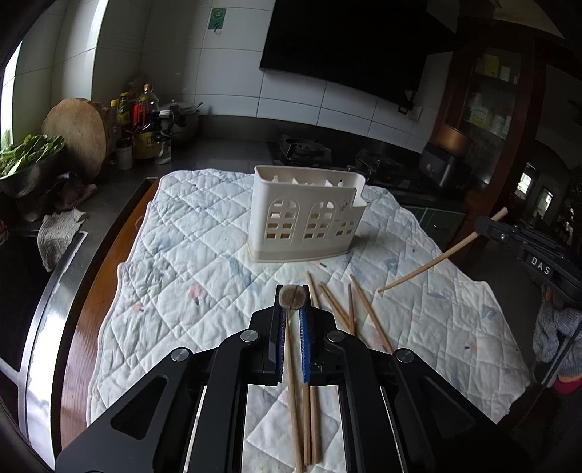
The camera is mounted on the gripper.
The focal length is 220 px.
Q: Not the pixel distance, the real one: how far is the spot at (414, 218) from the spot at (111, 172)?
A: 101.4 centimetres
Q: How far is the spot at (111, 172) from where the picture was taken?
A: 56.3 centimetres
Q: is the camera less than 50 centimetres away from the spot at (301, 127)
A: nope
